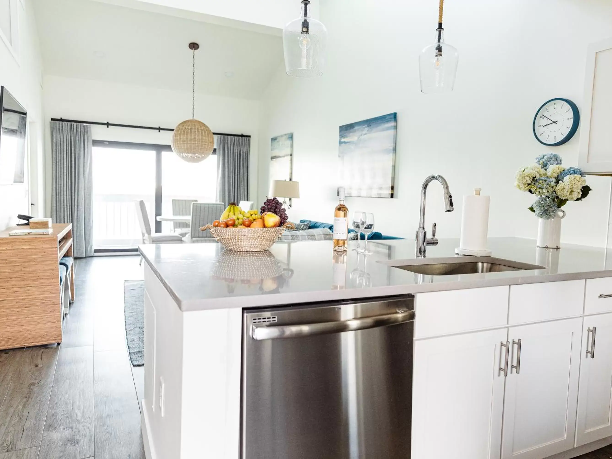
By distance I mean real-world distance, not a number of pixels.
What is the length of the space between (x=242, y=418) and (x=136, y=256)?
6.91 m

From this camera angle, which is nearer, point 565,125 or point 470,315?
point 470,315

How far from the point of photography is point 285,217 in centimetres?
208

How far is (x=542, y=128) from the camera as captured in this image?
2.83m

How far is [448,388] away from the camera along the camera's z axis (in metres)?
1.50

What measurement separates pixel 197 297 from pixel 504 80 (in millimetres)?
2946

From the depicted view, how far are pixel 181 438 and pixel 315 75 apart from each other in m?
1.63

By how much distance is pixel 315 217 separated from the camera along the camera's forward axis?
20.2 feet

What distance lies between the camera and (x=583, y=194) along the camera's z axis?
2337 millimetres

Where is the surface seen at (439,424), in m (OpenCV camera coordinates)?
(0.46, 0.67, 1.49)

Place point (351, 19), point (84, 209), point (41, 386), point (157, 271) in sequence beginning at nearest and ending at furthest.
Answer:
point (157, 271) → point (41, 386) → point (351, 19) → point (84, 209)

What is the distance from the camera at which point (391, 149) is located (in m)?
4.37

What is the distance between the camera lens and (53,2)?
554 centimetres

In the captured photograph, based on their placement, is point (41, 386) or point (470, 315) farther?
point (41, 386)

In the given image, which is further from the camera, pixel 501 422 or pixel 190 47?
pixel 190 47

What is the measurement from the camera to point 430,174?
401 cm

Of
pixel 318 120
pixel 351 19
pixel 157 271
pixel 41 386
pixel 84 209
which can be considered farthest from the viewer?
pixel 84 209

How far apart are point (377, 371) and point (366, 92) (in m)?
4.04

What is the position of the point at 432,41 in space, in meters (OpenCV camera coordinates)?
(1.12, -1.66, 3.82)

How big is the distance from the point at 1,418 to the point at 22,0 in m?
4.44

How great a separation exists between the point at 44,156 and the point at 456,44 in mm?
6344

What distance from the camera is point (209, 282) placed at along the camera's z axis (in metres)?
1.27

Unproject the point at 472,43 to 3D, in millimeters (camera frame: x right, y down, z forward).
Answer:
(1321, -1472, 3421)
